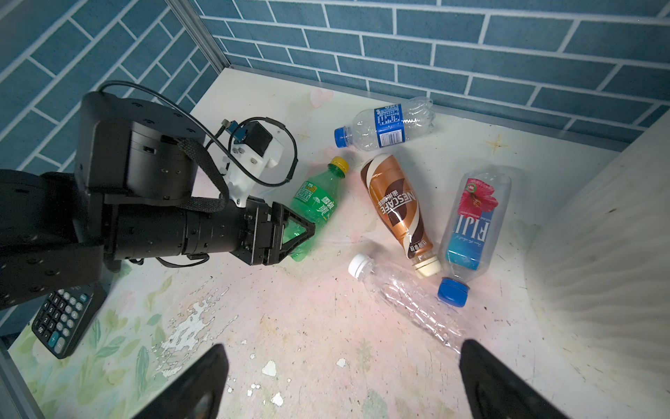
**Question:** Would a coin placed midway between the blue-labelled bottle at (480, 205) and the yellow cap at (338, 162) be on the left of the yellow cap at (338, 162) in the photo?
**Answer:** no

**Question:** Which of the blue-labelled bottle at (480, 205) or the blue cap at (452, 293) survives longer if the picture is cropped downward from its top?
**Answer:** the blue cap

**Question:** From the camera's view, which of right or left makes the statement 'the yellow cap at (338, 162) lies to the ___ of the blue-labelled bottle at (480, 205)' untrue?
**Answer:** right

